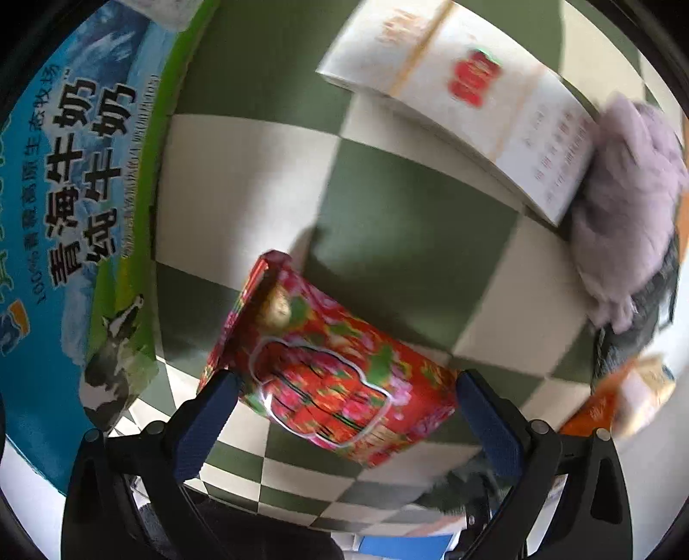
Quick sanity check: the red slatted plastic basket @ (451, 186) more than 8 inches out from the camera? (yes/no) not visible
what is distance of point (300, 139) to the camera
Roughly is fine. Spell it out. three inches
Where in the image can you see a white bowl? white bowl not found
Find the depth of point (389, 406). Roughly is fine. Spell it out. four inches
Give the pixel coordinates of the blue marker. blue marker not found
Estimate, in the real 3D scene, the distance from point (355, 415) to the red floral packet @ (340, 371). Roughly is fine. Spell it out. one inch
